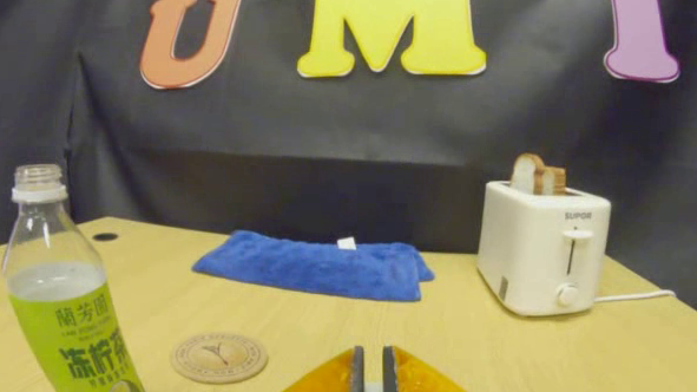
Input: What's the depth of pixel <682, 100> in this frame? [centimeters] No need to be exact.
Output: Roughly 50 cm.
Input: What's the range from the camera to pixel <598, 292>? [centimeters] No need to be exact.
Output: Roughly 47 cm.
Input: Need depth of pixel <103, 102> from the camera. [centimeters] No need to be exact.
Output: Roughly 96 cm.
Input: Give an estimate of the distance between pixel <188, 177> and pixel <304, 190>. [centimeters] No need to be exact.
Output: Roughly 32 cm.
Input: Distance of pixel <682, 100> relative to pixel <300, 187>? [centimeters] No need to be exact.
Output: Roughly 79 cm.
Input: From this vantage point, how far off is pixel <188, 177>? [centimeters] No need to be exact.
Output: Roughly 89 cm.
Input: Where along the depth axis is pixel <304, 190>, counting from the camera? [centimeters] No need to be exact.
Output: Roughly 80 cm.
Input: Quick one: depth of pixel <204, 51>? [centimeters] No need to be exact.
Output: Roughly 85 cm.
